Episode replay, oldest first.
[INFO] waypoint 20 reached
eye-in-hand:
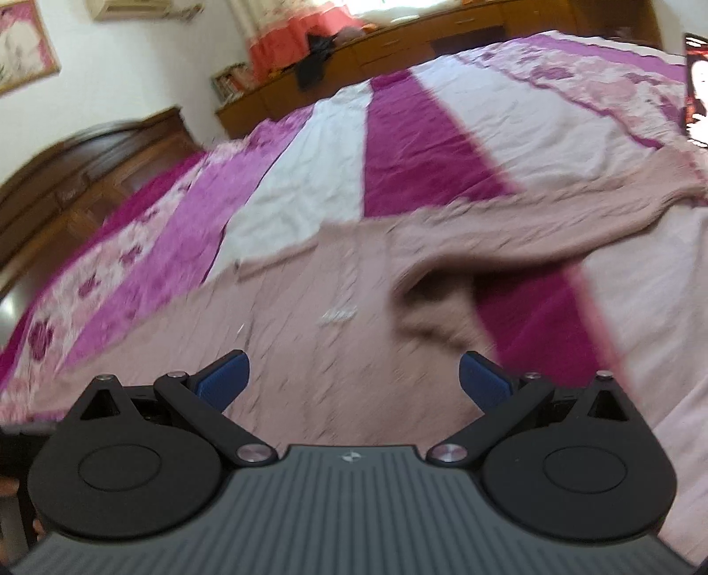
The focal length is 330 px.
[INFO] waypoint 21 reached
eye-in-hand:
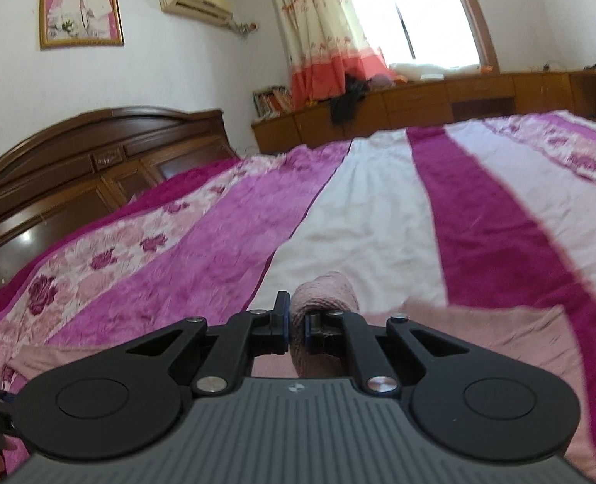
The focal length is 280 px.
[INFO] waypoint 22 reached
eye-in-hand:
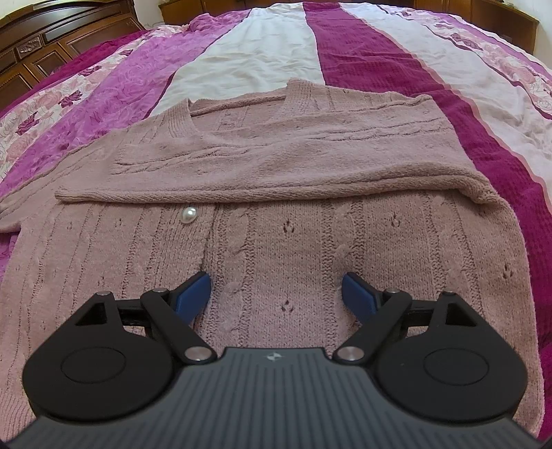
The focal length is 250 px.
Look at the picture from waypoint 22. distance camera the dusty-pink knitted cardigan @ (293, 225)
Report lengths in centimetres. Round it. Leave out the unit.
16
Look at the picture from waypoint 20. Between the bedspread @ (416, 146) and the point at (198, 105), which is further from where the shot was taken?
point at (198, 105)
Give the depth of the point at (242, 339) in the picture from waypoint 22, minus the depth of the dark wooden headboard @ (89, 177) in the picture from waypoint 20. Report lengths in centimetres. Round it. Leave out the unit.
-101
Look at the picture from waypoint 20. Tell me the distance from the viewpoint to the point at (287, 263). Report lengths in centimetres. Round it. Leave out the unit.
40
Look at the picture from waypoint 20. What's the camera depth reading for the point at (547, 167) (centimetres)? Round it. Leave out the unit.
30
